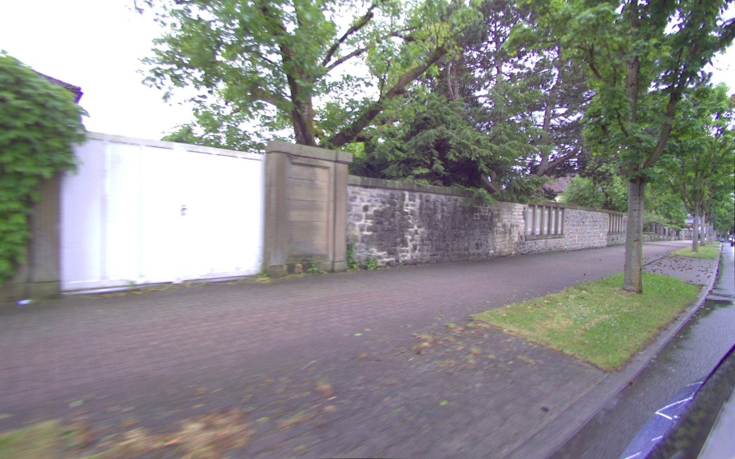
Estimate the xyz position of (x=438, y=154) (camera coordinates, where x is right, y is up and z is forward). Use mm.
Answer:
(2612, 2334, 13094)

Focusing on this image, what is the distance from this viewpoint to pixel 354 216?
337 inches

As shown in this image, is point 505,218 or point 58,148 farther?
point 505,218

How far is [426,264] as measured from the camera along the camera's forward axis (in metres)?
10.1

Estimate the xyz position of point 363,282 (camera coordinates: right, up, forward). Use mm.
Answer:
(20, -1017, 7023)

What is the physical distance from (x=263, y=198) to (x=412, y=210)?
13.6ft

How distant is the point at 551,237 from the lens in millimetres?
17085

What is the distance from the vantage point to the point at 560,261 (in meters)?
12.7

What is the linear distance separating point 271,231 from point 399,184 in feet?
12.2

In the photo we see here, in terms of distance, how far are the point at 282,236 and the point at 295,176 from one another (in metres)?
1.16

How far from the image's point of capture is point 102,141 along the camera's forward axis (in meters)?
5.52

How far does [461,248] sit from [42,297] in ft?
31.7

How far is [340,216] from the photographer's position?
26.1ft

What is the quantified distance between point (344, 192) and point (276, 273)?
2.20 metres

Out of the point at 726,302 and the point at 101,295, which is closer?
the point at 101,295

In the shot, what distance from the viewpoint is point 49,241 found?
4937 millimetres

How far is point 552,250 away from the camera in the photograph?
1721 centimetres

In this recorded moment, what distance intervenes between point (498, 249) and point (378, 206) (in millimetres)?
6158

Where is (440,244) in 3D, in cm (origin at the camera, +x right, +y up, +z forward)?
(220, -54, 1072)

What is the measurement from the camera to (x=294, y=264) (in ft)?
24.0

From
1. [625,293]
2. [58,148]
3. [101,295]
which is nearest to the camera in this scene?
[58,148]

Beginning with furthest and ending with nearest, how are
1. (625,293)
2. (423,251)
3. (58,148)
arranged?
1. (423,251)
2. (625,293)
3. (58,148)

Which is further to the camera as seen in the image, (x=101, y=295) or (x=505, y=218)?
(x=505, y=218)
